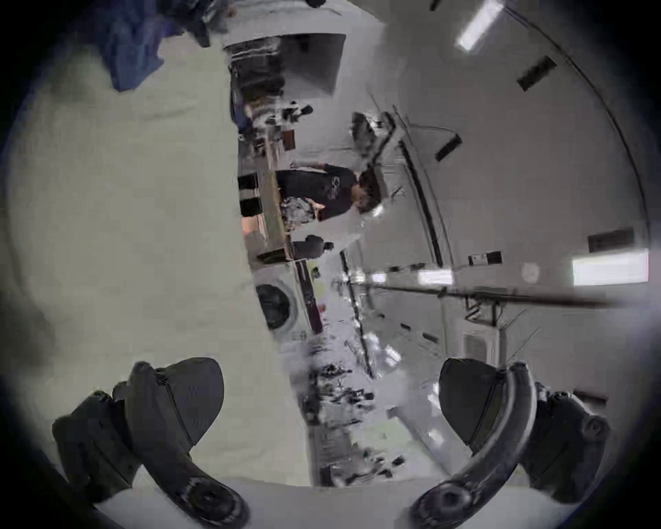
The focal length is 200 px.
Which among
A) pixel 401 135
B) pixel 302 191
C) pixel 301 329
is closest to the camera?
pixel 301 329

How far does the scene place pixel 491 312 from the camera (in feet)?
8.373

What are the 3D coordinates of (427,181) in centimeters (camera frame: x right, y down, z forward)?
(303.2, -260.2, 528.9)

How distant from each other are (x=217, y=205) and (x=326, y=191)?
1.421 metres

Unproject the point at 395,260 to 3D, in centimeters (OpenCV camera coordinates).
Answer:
(296.9, -16.9, 858.1)

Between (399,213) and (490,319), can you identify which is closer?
(490,319)

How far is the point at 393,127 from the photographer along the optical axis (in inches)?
155.27

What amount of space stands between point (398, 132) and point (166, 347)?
16.106ft

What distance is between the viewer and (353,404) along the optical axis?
3454 mm

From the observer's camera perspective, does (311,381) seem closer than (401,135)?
No

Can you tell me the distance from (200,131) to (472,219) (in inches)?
223.95

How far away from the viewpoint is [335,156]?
585.4cm

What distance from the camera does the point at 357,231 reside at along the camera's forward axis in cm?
667.1

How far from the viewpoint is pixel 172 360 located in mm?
202

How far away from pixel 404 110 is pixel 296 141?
3.815 meters

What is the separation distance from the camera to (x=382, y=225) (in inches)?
340.79

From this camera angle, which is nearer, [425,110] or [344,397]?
[344,397]

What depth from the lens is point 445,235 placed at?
199.37 inches

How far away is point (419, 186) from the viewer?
3932 mm

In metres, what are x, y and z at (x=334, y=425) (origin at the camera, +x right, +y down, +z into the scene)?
(0.128, 4.697, 4.460)

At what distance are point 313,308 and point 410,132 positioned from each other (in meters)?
6.686

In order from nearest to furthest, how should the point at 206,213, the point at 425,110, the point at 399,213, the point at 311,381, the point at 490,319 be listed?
the point at 206,213
the point at 490,319
the point at 425,110
the point at 311,381
the point at 399,213

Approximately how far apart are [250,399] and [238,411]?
0.080 meters
